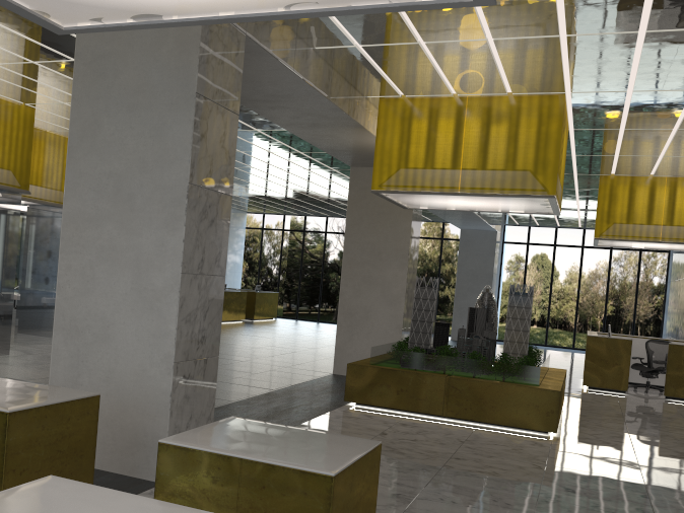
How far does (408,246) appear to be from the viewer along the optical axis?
75.2 feet

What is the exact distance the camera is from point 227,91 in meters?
10.5

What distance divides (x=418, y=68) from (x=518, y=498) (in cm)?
690

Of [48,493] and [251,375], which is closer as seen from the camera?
[48,493]

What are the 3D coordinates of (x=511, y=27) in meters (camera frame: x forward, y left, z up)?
(12.48, -2.10, 2.97)

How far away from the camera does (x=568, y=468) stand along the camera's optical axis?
1378 cm

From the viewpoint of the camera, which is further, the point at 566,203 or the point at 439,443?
the point at 566,203

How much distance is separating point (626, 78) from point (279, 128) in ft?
26.5

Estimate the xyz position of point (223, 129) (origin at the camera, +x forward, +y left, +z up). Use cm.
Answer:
(1042, 138, 152)

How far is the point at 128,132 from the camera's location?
9.74m

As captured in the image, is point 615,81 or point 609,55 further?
point 615,81

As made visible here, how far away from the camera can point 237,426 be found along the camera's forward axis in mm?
7176

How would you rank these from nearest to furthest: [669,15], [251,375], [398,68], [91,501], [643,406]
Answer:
1. [91,501]
2. [669,15]
3. [398,68]
4. [251,375]
5. [643,406]

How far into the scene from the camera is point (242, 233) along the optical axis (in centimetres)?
5027

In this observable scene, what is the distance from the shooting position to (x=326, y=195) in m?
37.2

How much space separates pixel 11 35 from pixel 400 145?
7.45m

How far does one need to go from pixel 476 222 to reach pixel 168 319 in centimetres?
3143

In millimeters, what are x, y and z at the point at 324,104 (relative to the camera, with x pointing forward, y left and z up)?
(15228, 317, 2560)

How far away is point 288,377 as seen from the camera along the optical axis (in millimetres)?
21187

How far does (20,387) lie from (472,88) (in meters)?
10.7

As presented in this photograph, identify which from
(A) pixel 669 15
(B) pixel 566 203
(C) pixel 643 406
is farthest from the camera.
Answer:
(B) pixel 566 203

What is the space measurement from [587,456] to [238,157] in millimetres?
14728

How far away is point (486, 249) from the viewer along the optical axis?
44.8 m
